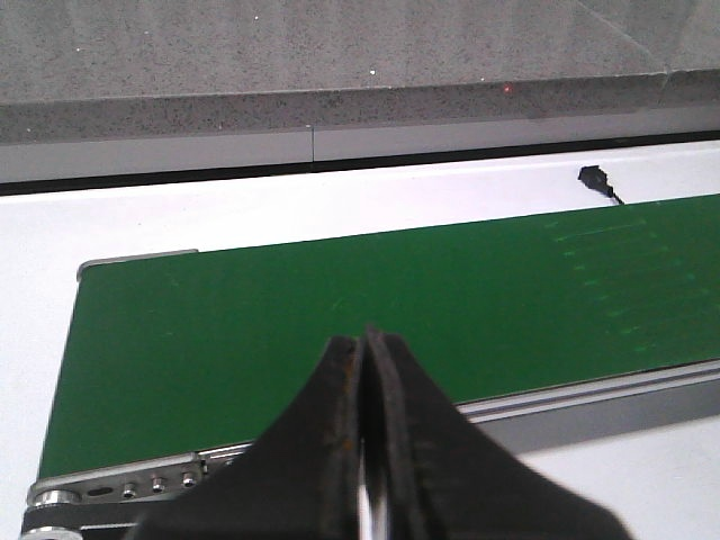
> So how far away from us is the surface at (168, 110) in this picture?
Somewhere near 514 mm.
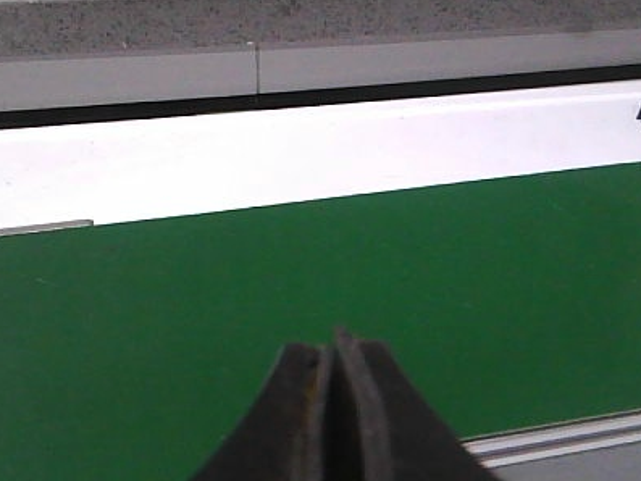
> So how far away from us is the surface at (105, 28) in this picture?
Somewhere near 520 mm.
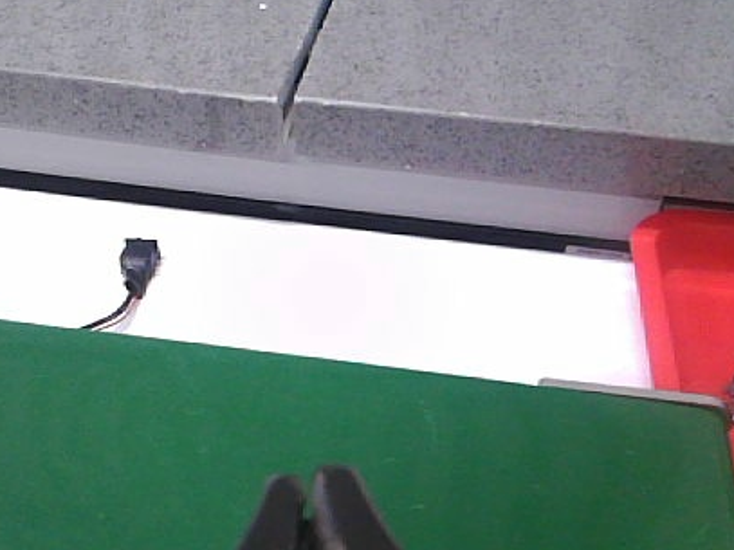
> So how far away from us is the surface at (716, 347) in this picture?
Somewhere near 505 mm.
